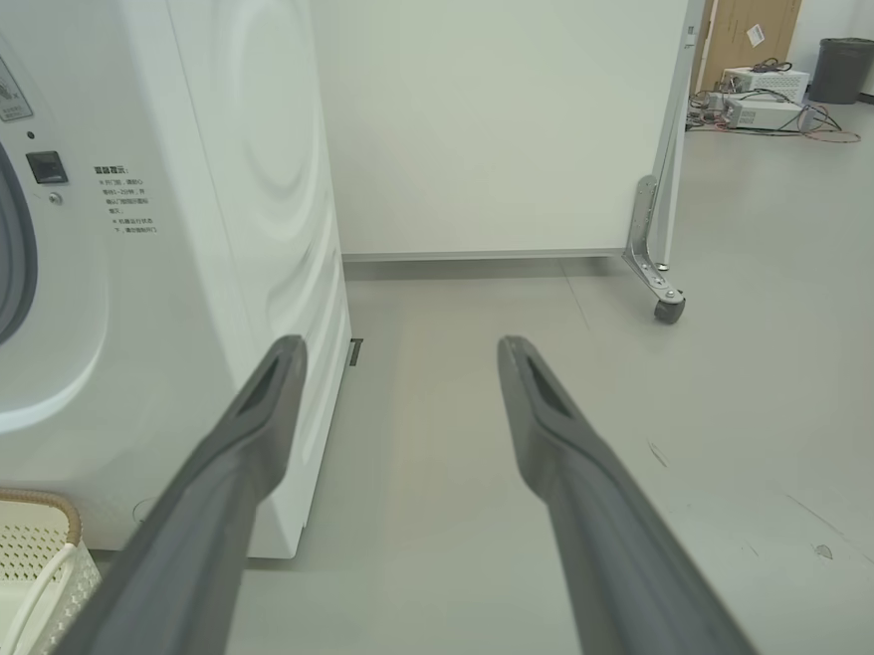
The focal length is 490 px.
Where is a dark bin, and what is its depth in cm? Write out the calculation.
Position in the image: (846, 68)
Edge pixels: (817, 64), (866, 76)
Apparent size = sqrt((866 - 817)^2 + (76 - 64)^2) = 50 px
Real size: about 23.1 cm
Distance = focal length * real size / apparent size = 490 * 23.1 / 50 = 226.4 cm
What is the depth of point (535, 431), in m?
0.09
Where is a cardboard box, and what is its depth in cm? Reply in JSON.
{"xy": [751, 13], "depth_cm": 231.5}
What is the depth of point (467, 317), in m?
1.00
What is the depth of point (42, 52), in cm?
27.1
